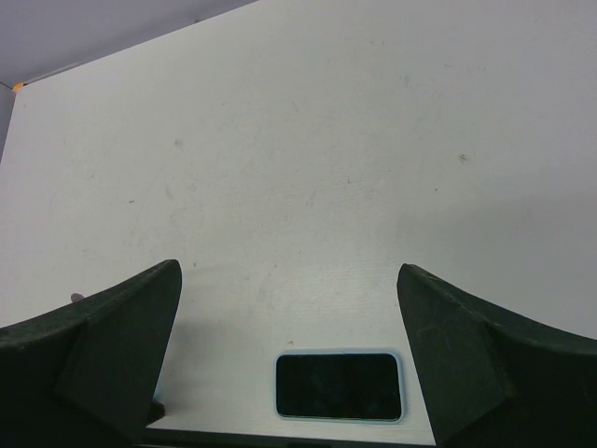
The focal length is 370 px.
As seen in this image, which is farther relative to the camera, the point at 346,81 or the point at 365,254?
the point at 346,81

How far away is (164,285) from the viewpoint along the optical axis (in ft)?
0.42

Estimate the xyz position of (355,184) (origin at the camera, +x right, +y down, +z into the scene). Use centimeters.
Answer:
(7.9, -5.1, 49.2)

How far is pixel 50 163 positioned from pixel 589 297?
35.66 inches

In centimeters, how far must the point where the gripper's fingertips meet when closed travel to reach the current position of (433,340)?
6.1

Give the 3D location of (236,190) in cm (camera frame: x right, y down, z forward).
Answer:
(-9.1, -4.8, 55.9)

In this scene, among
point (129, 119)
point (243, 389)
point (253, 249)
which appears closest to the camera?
point (243, 389)

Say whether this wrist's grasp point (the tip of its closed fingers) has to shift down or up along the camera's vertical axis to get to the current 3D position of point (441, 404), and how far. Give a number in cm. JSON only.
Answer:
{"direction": "down", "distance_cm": 3.4}

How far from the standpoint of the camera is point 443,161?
458 millimetres

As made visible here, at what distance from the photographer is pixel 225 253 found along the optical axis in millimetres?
534

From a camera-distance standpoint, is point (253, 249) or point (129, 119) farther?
point (129, 119)

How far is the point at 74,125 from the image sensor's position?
0.75m

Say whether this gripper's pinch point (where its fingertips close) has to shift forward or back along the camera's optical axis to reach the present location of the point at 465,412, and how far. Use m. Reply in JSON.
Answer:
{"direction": "back", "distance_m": 0.058}

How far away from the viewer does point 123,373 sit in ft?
0.32

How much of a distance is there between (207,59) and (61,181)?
375mm

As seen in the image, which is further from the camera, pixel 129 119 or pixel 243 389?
pixel 129 119

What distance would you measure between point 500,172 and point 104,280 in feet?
1.98

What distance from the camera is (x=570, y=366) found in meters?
0.06

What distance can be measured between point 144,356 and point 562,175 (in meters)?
0.46

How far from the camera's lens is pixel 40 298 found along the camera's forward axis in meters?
0.64

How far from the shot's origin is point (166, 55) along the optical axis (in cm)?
71.1

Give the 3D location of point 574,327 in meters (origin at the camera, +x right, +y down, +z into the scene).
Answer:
(0.278, 0.104, 0.363)

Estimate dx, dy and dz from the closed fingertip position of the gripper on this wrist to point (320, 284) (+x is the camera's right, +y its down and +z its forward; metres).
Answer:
(0.033, 0.060, 0.321)

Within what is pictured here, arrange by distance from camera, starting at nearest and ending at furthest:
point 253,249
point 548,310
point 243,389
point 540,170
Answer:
1. point 548,310
2. point 540,170
3. point 243,389
4. point 253,249

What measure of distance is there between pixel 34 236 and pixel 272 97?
1.739 feet

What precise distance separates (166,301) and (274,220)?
1.282 ft

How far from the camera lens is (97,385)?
3.36 inches
